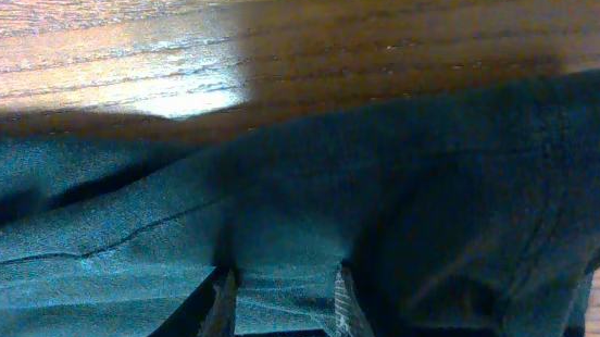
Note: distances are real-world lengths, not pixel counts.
How long would a straight line from the spot at pixel (102, 216) to the spot at pixel (132, 61) be?
Answer: 1.6 inches
How long would a straight line from the spot at pixel (282, 263) to the spot at pixel (72, 40) be?
Answer: 2.9 inches
How long would a straight line from the spot at pixel (454, 104) to the spot at pixel (420, 12) be?
Answer: 0.8 inches
What's the range from the camera to the spot at pixel (72, 40)?
Answer: 3.0 inches
What distance separates the spot at pixel (132, 61) from the camera?
Answer: 3.1 inches
Estimate how far from the lens the spot at pixel (282, 263) is.
Answer: 3.6 inches
Tell me how far into the scene the spot at pixel (454, 104) sits, measured from the camera.
Answer: 2.9 inches
